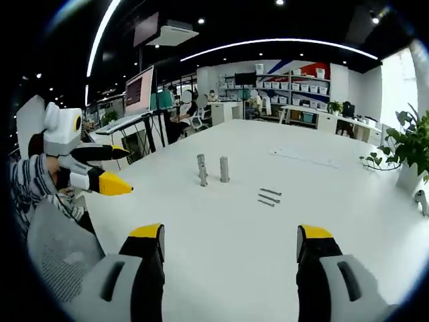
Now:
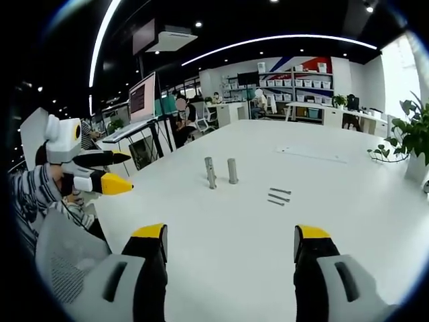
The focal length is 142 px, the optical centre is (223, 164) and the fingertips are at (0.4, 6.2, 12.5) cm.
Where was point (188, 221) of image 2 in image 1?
[180, 218]
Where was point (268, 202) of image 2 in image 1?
[259, 202]
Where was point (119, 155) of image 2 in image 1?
[119, 150]
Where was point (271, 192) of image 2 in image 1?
[262, 193]
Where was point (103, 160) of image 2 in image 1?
[101, 155]
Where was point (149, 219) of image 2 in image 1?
[142, 216]
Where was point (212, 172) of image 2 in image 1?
[204, 169]
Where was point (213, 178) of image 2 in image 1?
[204, 176]
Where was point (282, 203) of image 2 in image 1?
[272, 204]
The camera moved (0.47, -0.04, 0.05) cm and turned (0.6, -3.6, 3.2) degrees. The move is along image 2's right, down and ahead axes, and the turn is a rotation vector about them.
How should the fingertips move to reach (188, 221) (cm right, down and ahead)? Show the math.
In image 1: (180, 218)
Lens distortion: small
With the camera's turn undone = (180, 218) rotated by (-0.6, 3.6, -3.2) degrees = (192, 221)
Disparity in x = 192 - 188 = 4 px, too small to triangulate
Estimated depth: about 26.6 cm
Right of the camera: about -7.1 cm
Down from the camera: about 11.5 cm
From the fingertips = (right, down, depth) - fingertips = (-7.1, 11.5, 26.6) - (0.4, 6.2, 12.5) = (-7.5, 5.3, 14.1) cm
If I closed now, would that point be between the fingertips? no
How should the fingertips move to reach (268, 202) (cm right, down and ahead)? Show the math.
In image 1: (259, 202)
Lens distortion: small
With the camera's turn undone = (259, 202) rotated by (-0.6, 3.6, -3.2) degrees = (271, 202)
Disparity in x = 271 - 268 = 3 px, too small to triangulate
Estimated depth: about 28.6 cm
Right of the camera: about 9.8 cm
Down from the camera: about 8.2 cm
From the fingertips = (right, down, depth) - fingertips = (9.8, 8.2, 28.6) - (0.4, 6.2, 12.5) = (9.4, 2.0, 16.1) cm
If I closed now, would that point be between the fingertips? no
